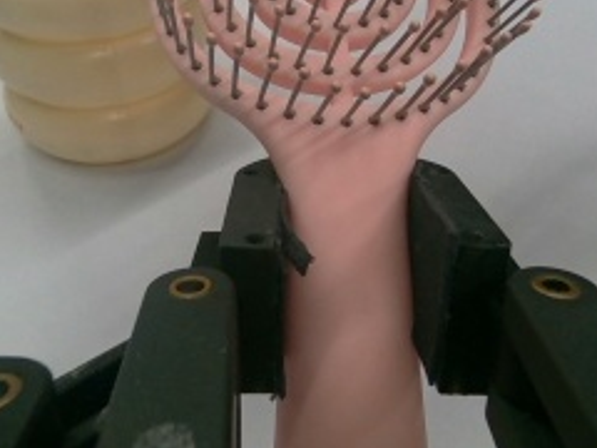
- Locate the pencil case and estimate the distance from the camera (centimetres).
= Not in the image.
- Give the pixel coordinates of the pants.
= Not found.
